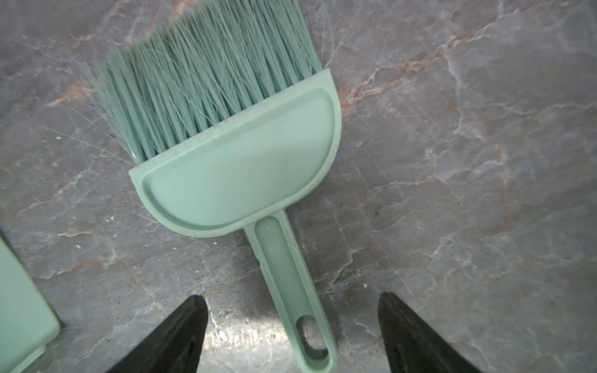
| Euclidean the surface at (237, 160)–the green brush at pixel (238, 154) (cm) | 0.3 |
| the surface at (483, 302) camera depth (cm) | 10.3 |
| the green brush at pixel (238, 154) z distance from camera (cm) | 11.4 |
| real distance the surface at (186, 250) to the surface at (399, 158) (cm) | 12.8 |
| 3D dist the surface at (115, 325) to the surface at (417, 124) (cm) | 20.3 |
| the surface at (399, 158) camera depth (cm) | 11.0 |
